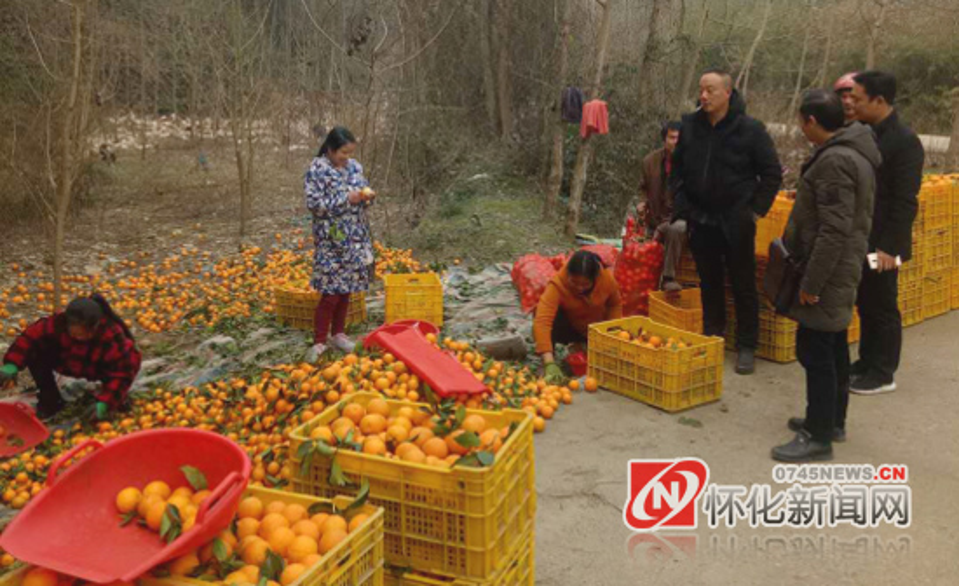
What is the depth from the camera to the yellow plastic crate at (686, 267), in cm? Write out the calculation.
Edge pixels: (688, 247), (688, 286)
Actual size across the line of sight ≈ 29.6 cm
Size in pixels = 286 − 247 = 39 px
Focal length ≈ 810 px
Distance = focal length × actual size ÷ size in pixels = 810 × 29.6 ÷ 39 = 614.8 cm
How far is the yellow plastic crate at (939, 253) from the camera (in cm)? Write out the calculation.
Edge pixels: (946, 224), (946, 275)
Actual size across the line of sight ≈ 39.9 cm
Size in pixels = 275 − 224 = 51 px
Distance = focal length × actual size ÷ size in pixels = 810 × 39.9 ÷ 51 = 633.7 cm
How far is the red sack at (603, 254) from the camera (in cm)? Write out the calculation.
Edge pixels: (582, 246), (612, 268)
Actual size across the line of sight ≈ 34.1 cm
Size in pixels = √((612 − 582)² + (268 − 246)²) = 37 px
Distance = focal length × actual size ÷ size in pixels = 810 × 34.1 ÷ 37 = 746.5 cm
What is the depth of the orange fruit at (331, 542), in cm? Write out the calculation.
Edge pixels: (319, 552), (345, 531)
Actual size across the line of sight ≈ 9.7 cm
Size in pixels = √((345 − 319)² + (552 − 531)²) = 33 px
Distance = focal length × actual size ÷ size in pixels = 810 × 9.7 ÷ 33 = 238.1 cm
